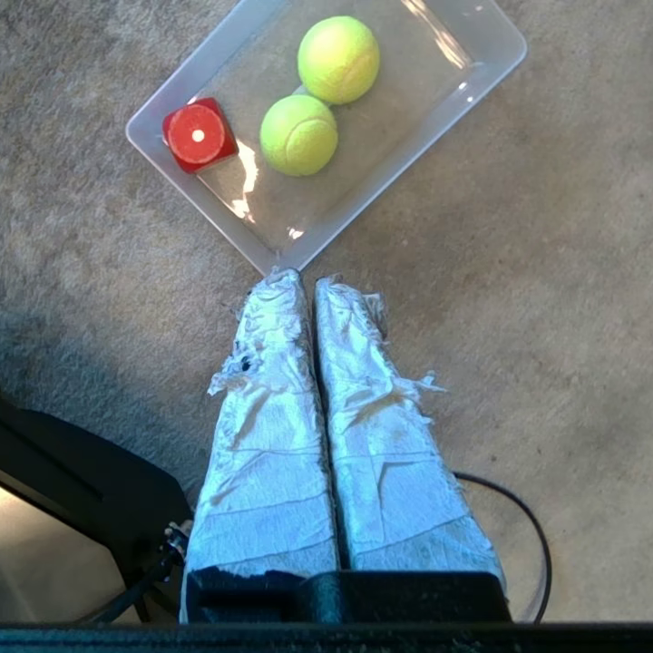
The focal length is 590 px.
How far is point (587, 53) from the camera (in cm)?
50.4
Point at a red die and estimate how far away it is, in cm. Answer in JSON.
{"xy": [199, 136], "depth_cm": 47.5}
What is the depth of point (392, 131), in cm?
52.2
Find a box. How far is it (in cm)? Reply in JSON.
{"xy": [492, 63], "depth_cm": 48.0}
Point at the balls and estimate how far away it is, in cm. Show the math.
Position in the image: (298, 136)
Endpoints: (298, 95), (298, 175)
Apparent size = 175 - 95 = 80 px
Physical size ≈ 6.2 cm
Depth = focal length * physical size / apparent size = 590 * 6.2 / 80 = 45.7 cm
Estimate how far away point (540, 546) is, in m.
0.648
